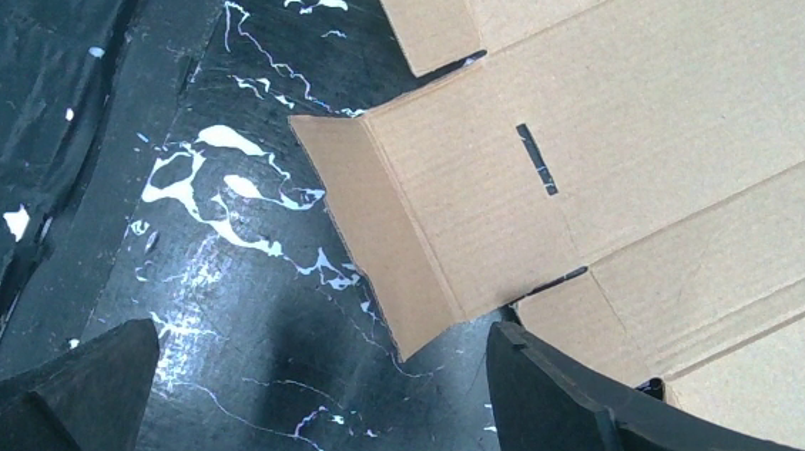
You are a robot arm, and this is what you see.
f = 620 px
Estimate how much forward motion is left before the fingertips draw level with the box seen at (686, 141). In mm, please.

The box seen at (686, 141) is 105 millimetres ahead.

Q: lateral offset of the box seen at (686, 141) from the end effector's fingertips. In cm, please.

14.0 centimetres to the right or so.

